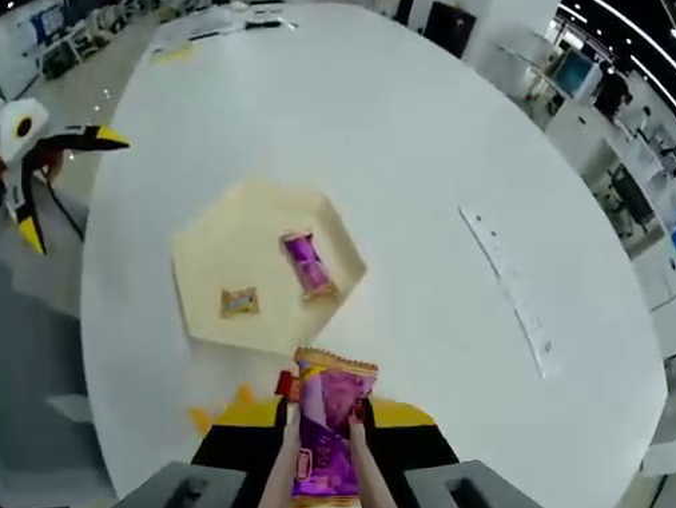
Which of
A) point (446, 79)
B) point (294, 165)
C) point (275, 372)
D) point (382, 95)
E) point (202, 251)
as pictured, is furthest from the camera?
point (446, 79)

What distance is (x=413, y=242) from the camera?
377 millimetres

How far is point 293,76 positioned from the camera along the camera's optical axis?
0.58 meters

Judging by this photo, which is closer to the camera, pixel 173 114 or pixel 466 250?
pixel 466 250

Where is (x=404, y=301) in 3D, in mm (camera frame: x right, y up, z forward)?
(80, -56, 332)

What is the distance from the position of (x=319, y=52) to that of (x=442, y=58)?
521 mm

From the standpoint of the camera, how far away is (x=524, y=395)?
28.7cm

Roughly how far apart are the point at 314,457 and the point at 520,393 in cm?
33.3

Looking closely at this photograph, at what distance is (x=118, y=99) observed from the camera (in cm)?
50.2

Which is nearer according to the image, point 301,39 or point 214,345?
point 214,345

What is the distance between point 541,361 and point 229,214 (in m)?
0.48

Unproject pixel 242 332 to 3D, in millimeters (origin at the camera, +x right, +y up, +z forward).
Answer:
(-101, -82, 280)

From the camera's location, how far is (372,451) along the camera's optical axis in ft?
0.23

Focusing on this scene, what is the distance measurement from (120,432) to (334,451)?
28.4 cm

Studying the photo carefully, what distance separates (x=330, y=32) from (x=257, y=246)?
3.172ft

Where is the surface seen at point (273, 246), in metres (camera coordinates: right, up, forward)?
(-0.078, 0.009, 0.336)

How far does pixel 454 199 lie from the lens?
0.44 m

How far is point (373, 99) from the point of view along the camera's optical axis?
1.840 feet

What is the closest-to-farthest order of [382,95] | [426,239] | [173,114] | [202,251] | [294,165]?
[202,251], [426,239], [294,165], [173,114], [382,95]

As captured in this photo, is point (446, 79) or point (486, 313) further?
point (446, 79)

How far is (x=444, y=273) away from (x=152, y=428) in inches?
15.90

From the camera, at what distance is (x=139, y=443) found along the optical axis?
0.653ft

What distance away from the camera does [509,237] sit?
0.42 metres
